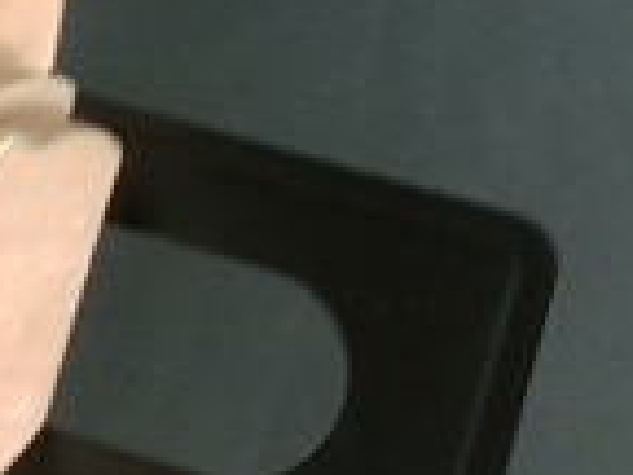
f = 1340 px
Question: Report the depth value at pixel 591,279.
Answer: Roughly 49.4 cm.

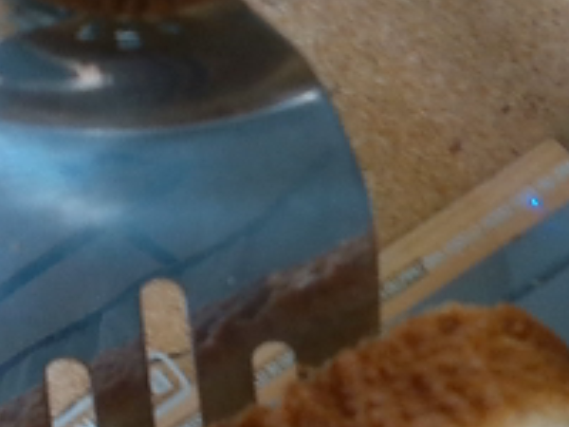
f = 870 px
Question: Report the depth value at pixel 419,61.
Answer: Roughly 21.4 cm.

